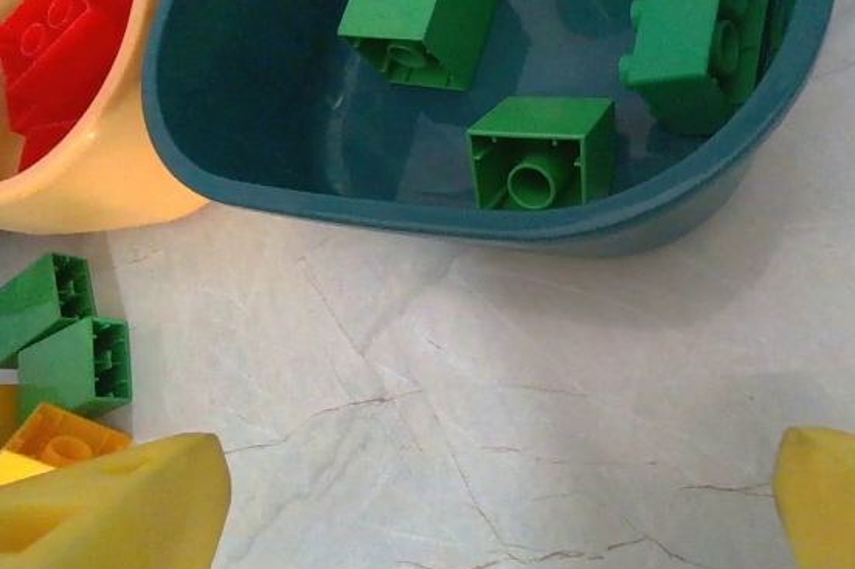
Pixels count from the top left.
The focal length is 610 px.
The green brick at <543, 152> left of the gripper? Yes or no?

no

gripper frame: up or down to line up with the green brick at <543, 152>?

up

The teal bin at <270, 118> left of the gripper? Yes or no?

yes

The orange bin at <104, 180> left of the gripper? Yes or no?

yes

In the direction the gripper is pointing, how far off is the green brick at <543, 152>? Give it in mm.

83 millimeters

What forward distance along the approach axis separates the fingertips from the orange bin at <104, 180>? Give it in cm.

10.3 centimeters

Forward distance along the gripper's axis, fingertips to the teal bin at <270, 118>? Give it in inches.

4.9 inches

